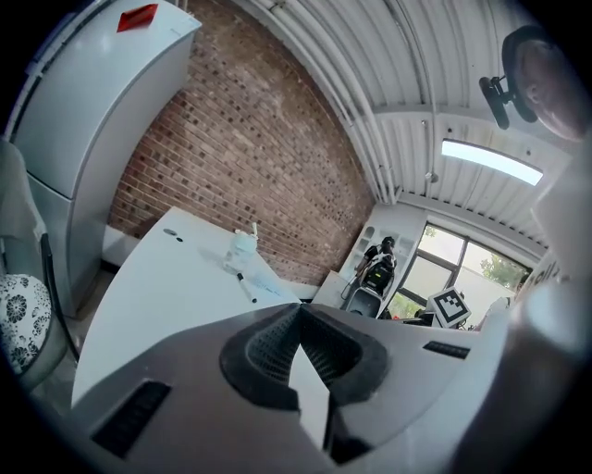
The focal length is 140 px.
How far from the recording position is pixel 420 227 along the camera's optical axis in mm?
2186

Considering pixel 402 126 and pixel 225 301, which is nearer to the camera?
pixel 225 301

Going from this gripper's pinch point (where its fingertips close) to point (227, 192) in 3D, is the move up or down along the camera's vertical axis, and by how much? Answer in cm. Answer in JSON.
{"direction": "up", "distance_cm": 41.1}

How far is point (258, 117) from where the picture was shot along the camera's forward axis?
3.159ft

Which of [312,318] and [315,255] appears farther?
[315,255]

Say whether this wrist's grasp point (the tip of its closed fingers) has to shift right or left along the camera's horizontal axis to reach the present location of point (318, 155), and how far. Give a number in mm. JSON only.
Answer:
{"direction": "right", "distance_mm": 227}

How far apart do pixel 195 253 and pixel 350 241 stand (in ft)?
8.811

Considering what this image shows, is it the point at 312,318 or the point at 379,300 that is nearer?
the point at 312,318

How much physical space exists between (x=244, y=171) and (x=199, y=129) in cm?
49.1

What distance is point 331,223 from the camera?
2.119 metres

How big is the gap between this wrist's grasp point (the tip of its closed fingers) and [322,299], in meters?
2.418

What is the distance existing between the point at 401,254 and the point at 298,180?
218.3 cm

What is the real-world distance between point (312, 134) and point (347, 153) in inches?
27.83

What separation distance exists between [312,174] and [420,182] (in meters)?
2.165

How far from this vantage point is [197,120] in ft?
2.336

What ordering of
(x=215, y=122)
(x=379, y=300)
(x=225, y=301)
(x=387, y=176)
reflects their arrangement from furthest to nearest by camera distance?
(x=387, y=176) > (x=379, y=300) > (x=215, y=122) > (x=225, y=301)

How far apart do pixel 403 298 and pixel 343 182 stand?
2.524 m

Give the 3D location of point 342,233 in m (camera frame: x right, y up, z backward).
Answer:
(0.790, 0.024, -2.441)

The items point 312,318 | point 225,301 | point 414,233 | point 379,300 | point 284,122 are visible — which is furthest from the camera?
point 414,233

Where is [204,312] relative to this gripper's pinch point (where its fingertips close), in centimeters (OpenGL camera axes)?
(-21.2, -11.5, -14.0)

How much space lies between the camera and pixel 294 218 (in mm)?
1626

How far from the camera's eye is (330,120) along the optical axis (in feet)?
4.621

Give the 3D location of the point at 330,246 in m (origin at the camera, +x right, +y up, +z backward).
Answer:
(0.544, -0.196, -2.329)

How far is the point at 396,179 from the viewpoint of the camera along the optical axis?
2.359 meters

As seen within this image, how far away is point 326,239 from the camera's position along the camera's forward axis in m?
2.172

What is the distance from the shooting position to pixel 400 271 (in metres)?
2.073

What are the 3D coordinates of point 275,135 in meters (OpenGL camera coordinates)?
(-0.213, 0.912, -1.120)
